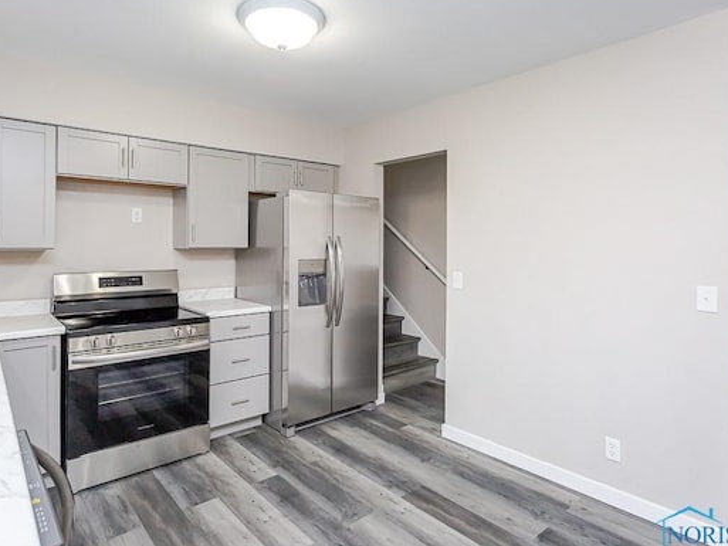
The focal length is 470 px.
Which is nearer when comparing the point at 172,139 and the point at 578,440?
the point at 578,440

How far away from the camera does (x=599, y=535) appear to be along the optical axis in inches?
89.4

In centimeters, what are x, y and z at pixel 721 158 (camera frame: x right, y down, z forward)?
(162, -52, 217)

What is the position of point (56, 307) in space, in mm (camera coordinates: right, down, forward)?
(-1962, 217, 2993)

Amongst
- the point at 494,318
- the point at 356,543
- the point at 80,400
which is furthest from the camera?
the point at 494,318

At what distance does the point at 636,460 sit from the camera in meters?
2.47

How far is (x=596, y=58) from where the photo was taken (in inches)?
102

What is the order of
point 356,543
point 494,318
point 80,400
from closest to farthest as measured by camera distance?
point 356,543 → point 80,400 → point 494,318

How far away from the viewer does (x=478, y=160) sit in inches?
125

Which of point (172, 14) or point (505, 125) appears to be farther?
point (505, 125)

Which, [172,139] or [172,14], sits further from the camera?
[172,139]

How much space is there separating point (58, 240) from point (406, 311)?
328 centimetres

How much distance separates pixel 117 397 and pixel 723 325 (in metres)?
3.16

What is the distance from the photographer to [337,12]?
2.20 meters

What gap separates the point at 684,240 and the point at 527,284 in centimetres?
86

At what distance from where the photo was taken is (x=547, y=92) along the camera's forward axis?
2.81 m

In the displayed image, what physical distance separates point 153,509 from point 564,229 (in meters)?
2.70

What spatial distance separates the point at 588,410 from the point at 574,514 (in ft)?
1.79

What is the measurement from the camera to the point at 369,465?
117 inches

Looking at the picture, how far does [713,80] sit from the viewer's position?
2.19m

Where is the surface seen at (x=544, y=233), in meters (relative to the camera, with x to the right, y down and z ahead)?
(1.07, -0.24, 2.84)

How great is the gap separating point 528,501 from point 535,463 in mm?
360

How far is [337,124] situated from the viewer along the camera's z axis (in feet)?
13.7
